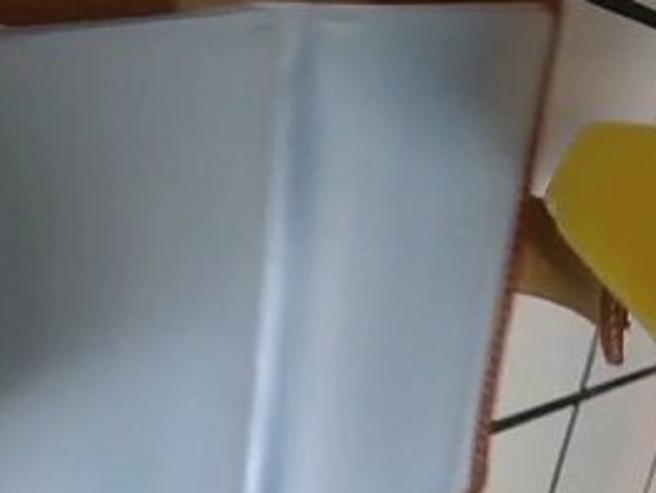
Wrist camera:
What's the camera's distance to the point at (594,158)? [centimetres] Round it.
roughly 14 centimetres
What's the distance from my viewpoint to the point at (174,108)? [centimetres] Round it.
roughly 10 centimetres
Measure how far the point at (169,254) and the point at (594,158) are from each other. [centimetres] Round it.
roughly 6 centimetres
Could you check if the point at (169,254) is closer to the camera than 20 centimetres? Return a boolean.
true
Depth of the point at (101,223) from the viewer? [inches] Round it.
roughly 4 inches
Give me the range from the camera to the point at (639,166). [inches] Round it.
roughly 5 inches
